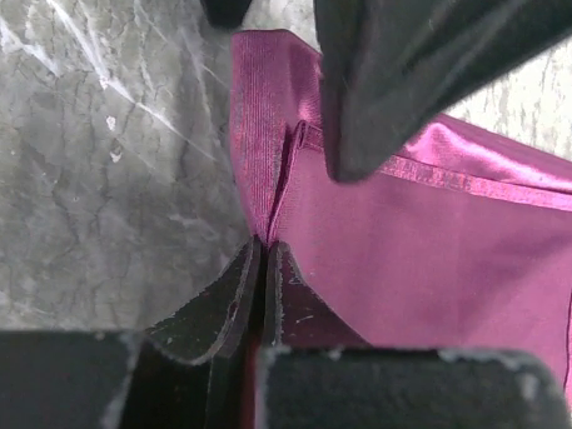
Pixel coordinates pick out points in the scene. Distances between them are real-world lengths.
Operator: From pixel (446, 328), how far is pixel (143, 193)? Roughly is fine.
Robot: Best guess: 15 cm.
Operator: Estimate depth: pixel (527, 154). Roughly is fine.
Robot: It's about 24 cm away.
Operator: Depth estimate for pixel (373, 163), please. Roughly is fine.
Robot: I'd say 12 cm.
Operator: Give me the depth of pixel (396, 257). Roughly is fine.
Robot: Somewhere near 21 cm.
